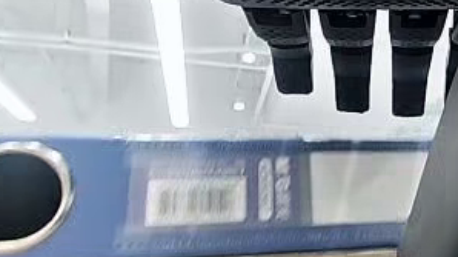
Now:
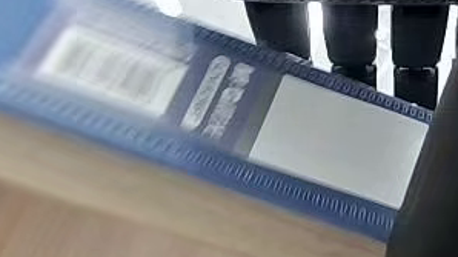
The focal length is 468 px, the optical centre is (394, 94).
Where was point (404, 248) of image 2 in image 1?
on the gripper
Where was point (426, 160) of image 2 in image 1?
on the gripper
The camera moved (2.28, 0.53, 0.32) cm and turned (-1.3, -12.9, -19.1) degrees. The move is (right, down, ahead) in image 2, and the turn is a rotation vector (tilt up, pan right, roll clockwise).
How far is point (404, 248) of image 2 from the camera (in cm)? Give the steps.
Same point in image 1: it moves with the camera, so can't triangulate
Depth by eye ≈ 8.0 cm
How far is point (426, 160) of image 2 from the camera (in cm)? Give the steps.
Same point in image 1: it moves with the camera, so can't triangulate
Depth by eye ≈ 7.3 cm
